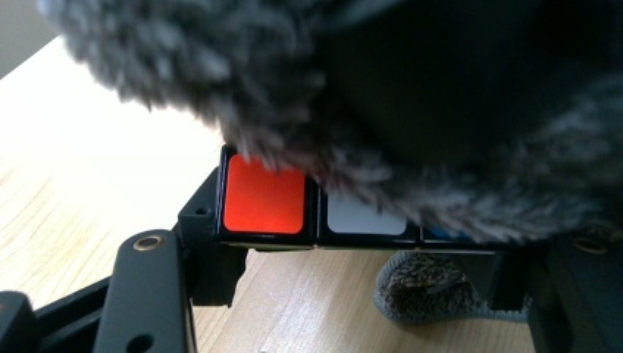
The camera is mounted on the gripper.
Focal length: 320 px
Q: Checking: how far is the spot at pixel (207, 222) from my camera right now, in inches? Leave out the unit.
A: 2.8
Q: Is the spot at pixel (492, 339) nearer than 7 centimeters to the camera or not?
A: no
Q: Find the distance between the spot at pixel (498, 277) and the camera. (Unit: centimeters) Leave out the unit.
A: 7.4
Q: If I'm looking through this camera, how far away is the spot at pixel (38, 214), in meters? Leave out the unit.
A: 0.231
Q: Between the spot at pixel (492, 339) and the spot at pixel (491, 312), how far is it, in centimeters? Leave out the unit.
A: 0.9
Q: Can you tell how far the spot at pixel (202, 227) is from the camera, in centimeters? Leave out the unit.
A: 7.2
